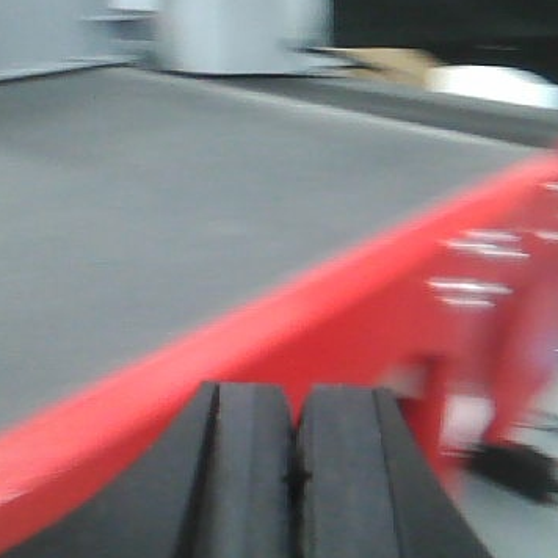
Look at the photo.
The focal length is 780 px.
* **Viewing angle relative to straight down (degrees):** 67
